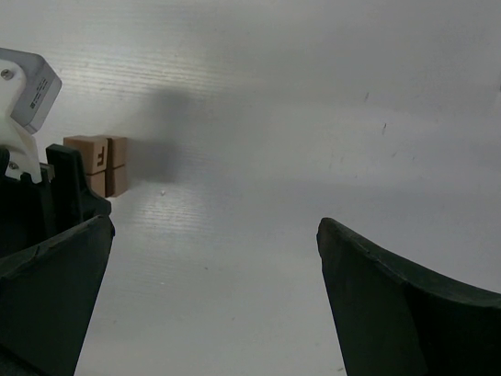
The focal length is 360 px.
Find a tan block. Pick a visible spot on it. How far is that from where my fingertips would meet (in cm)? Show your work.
Where the fingertips would meet: pixel (213, 225), depth ≈ 14.9 cm
Tan block: pixel (118, 184), depth ≈ 37.8 cm
Ahead = object depth - fingertip depth = 37.8 - 14.9 = 22.9 cm
Right of the fingertips ≈ -10.8 cm
Down from the fingertips ≈ -1.4 cm
Distance = √(ahead² + right² + down²) = √(22.9² + (-10.8)² + (-1.4)²) = 25.4 cm
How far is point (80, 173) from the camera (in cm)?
25.1
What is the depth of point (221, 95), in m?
0.373
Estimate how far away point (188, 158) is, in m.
0.390
